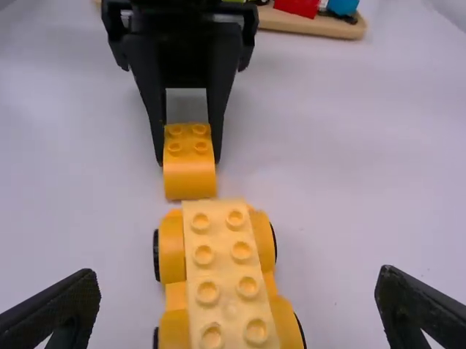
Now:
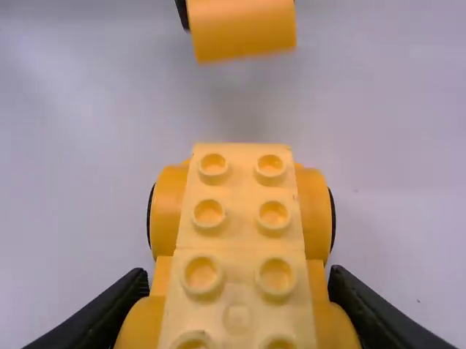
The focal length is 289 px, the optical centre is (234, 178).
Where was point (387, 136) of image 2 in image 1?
[330, 189]
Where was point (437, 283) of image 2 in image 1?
[354, 300]
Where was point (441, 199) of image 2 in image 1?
[362, 239]
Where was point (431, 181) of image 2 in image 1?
[357, 226]
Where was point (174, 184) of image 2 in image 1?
[180, 234]
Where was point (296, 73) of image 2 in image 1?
[264, 132]
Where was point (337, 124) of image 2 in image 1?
[294, 178]
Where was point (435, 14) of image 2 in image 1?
[373, 84]
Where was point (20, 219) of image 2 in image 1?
[51, 253]
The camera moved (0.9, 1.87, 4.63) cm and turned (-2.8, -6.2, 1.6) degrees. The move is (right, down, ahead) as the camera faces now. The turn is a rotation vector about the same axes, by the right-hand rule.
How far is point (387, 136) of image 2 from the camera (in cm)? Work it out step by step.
Match in image 1: (330, 189)
Lens distortion: small
Corrected for the turn = (330, 189) rotated by (2.8, 6.2, -1.6) degrees = (366, 172)
Disparity in y = 172 - 136 = 36 px
Pixels from centre = 172 - 178 = -6 px
Depth = (focal length * move down - pixels from centre * move ahead) / disparity = (289 * 1.87 - (-6) * 4.63) / 36 = (540.43 - (-27.78)) / 36 = 568.21 / 36 = 15.8 cm
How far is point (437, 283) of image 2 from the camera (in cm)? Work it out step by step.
Match in image 1: (354, 300)
Lens distortion: small
Corrected for the turn = (354, 300) rotated by (2.8, 6.2, -1.6) degrees = (393, 286)
Disparity in x = 393 - 437 = -44 px
Pixels from centre = 393 - 234 = 159 px
Depth = (focal length * move right - pixels from centre * move ahead) / disparity = (289 * 0.9 - 159 * 4.63) / (-44) = (260.1 - 736.17) / (-44) = -476.07 / (-44) = 10.8 cm
